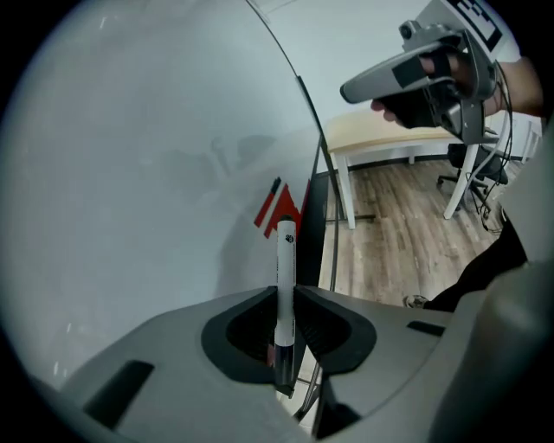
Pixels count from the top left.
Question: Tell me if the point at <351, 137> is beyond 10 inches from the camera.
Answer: Yes.

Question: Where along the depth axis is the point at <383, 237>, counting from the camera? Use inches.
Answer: 35.5 inches or so.

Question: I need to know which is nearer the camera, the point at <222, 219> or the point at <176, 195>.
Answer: The point at <176, 195> is closer.

